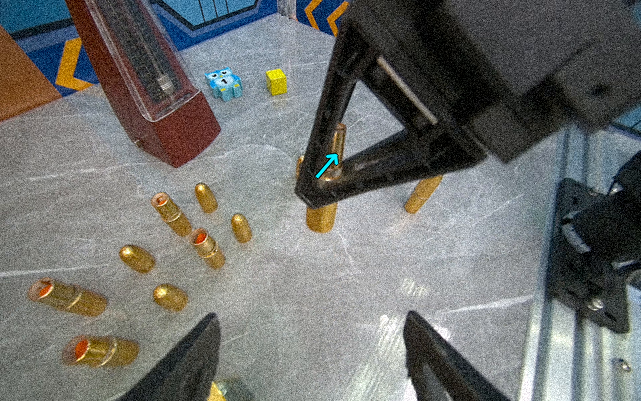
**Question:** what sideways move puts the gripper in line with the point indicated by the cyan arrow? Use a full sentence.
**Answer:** I need to move sideways to line up with the point indicated by the cyan arrow, and the move is 1.1 centimeters to the right.

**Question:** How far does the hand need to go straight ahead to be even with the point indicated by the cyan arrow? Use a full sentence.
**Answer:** The along-axis distance from the fingertips to the point indicated by the cyan arrow works out to 4.7 centimeters.

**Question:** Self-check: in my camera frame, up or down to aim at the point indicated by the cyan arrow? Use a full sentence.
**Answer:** For pointing at the point indicated by the cyan arrow, the required shift in the wrist image is up.

